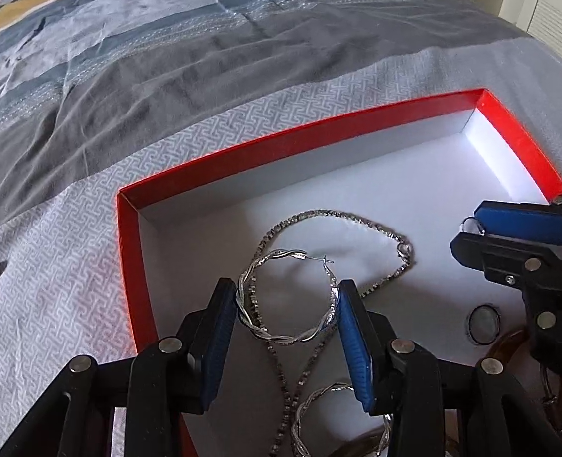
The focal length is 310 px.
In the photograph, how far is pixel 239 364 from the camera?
0.116 m

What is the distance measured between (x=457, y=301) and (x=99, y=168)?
0.218 m

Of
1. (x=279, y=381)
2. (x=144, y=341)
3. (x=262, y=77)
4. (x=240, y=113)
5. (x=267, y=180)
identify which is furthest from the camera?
(x=262, y=77)

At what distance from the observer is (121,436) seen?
0.097 meters

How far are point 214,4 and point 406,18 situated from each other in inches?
9.77

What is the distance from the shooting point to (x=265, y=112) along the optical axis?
18.4 centimetres

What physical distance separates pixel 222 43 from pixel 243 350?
0.851 feet

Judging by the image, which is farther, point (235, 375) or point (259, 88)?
point (259, 88)

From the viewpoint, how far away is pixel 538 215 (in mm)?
105

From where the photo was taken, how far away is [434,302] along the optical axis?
12.6 centimetres

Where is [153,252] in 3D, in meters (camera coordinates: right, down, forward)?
(-0.055, 0.011, 0.126)

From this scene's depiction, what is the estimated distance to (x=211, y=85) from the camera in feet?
0.684

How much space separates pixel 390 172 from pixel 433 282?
6.3 cm

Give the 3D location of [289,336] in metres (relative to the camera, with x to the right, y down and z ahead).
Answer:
(0.004, 0.044, 0.121)

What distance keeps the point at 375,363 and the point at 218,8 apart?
404 mm

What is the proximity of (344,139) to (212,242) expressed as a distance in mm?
79

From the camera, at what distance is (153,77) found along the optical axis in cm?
22.2

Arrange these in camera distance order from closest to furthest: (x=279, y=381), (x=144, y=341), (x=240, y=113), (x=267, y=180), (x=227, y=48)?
(x=144, y=341) < (x=279, y=381) < (x=267, y=180) < (x=240, y=113) < (x=227, y=48)

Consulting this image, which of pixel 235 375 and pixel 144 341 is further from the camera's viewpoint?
pixel 235 375

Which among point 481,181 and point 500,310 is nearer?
point 500,310

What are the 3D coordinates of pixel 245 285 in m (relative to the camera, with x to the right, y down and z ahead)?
(-0.015, 0.025, 0.131)

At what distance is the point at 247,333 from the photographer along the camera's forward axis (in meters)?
0.123

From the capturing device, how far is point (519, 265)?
0.312 feet
